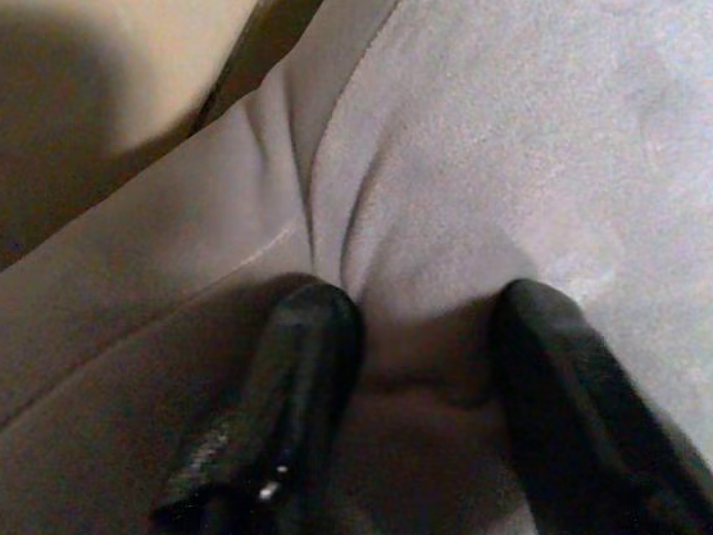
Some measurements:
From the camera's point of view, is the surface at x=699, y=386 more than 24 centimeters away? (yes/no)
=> No
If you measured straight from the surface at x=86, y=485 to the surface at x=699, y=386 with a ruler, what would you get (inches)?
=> 4.6
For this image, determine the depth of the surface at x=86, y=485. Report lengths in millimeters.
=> 84
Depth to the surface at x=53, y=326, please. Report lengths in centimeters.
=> 9.1
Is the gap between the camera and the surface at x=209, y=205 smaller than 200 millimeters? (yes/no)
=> Yes
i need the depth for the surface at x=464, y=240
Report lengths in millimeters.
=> 97
